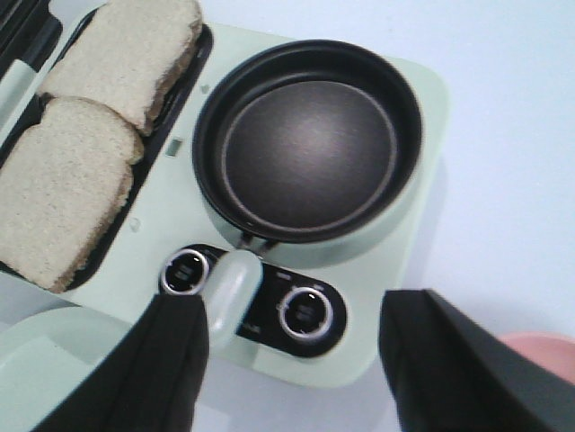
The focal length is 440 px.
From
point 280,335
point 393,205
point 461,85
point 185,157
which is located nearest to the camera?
point 280,335

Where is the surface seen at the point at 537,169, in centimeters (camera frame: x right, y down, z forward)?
(20.4, -2.9, 36.0)

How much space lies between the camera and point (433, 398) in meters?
0.075

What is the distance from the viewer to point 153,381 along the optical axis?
81 millimetres

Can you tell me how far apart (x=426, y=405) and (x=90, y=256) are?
0.962 ft

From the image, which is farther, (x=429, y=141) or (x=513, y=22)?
(x=513, y=22)

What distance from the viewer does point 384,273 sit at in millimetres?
285

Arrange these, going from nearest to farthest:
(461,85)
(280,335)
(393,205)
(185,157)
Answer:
(280,335)
(393,205)
(185,157)
(461,85)

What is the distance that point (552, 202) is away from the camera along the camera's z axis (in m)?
0.348

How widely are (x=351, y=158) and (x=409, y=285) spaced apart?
0.351 feet

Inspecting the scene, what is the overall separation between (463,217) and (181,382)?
0.312 m

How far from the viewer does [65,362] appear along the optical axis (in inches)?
13.59

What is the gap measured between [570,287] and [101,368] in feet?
1.110

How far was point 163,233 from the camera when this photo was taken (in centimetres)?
31.8

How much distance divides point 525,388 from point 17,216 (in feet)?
1.128

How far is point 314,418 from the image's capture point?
31.4 cm

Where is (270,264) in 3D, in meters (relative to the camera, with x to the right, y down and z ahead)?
(-0.009, 0.039, 0.297)

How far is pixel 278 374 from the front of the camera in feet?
0.890

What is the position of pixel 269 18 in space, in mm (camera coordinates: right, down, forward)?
(-15, -192, 457)

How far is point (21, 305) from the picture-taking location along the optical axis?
1.234 feet

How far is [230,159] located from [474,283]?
204mm

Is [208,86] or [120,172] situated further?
[208,86]

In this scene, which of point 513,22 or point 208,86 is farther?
point 513,22
